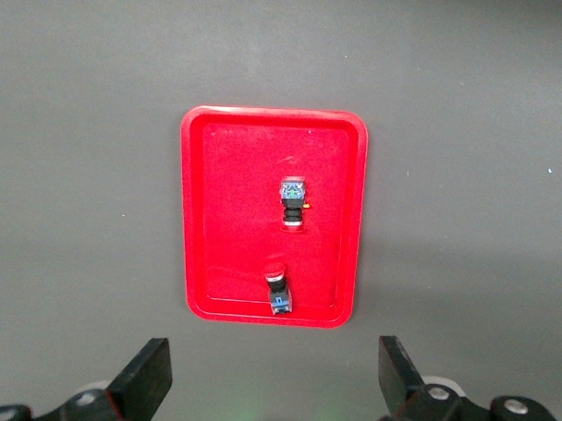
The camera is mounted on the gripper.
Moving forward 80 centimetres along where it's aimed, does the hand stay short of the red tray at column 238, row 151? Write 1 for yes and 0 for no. 0
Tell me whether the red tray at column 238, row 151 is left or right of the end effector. left
